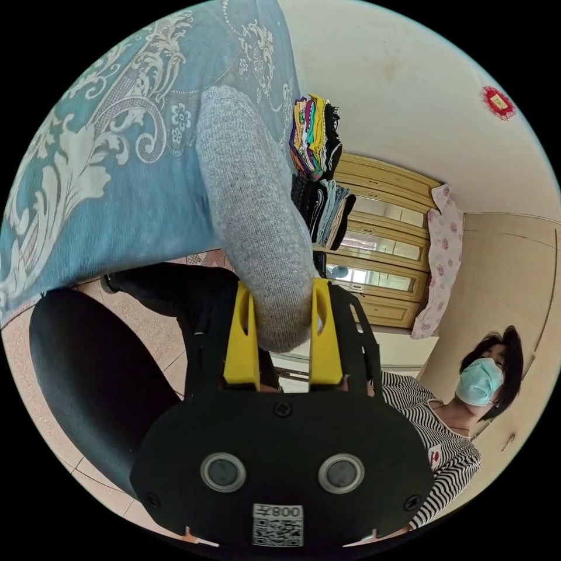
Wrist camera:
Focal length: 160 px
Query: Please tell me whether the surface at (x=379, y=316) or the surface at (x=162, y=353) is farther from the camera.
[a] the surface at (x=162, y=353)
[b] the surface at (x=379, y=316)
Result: b
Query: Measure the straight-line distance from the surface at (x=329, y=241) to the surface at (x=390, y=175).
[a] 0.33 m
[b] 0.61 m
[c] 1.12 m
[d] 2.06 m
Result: c
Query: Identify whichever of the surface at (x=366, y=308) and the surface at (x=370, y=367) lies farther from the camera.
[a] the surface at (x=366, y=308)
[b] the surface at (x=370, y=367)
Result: a
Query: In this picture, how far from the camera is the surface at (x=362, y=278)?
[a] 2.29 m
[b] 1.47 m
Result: b
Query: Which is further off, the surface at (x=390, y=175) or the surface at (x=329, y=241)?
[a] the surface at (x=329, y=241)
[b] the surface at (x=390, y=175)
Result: b
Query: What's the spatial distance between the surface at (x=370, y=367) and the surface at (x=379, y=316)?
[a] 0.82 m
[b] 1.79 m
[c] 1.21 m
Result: b
